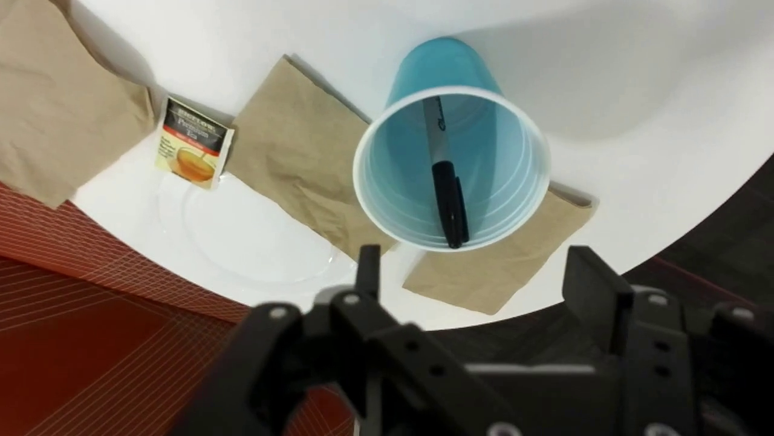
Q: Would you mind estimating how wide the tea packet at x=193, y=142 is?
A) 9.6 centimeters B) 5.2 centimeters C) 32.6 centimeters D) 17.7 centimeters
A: B
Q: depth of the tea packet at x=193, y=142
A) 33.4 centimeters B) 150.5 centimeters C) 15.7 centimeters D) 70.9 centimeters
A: A
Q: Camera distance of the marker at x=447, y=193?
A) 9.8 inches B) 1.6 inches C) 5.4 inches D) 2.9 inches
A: A
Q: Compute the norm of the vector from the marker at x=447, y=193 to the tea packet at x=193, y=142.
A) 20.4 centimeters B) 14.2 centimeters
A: A
